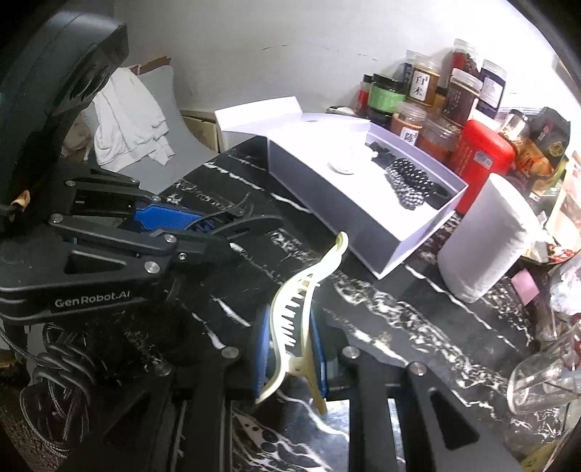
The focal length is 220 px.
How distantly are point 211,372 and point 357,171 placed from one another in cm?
35.2

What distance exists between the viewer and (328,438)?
132mm

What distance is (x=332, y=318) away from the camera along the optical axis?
201 mm

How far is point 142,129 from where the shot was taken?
61.2cm

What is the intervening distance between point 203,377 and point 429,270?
0.868 ft

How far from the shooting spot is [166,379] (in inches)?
2.38

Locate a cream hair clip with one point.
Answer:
(301,312)

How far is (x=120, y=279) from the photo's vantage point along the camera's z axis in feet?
0.239

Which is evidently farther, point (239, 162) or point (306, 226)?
point (239, 162)

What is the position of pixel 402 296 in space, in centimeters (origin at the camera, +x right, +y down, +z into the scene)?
(12.1, 4.5, 21.6)

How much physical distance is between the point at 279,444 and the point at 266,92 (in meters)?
0.830

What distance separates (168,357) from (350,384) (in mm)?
169

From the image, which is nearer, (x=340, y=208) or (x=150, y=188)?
(x=340, y=208)

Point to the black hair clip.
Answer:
(247, 218)

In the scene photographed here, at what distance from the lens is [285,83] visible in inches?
21.29

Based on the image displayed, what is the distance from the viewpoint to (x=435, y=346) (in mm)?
179

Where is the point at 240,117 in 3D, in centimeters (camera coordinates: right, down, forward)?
(-11.5, -32.0, 44.9)

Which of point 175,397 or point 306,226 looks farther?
point 306,226

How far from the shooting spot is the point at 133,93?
1.691ft
